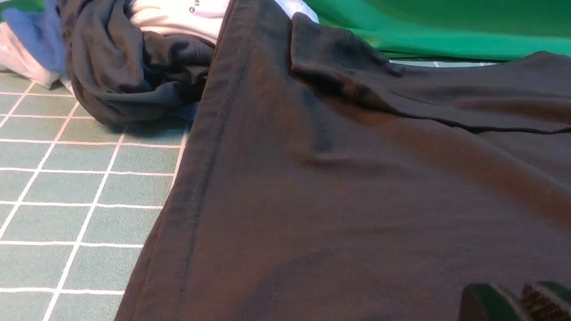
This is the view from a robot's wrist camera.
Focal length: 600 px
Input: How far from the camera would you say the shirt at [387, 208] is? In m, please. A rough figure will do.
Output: 0.39 metres
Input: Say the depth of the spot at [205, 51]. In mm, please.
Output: 459 millimetres
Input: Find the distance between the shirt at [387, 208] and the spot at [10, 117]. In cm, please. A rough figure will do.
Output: 30 centimetres
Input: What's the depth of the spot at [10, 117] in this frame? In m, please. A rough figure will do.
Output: 0.48 metres
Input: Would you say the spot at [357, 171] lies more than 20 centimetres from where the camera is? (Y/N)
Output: Y
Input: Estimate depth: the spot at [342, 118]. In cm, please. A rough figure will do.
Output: 50 centimetres
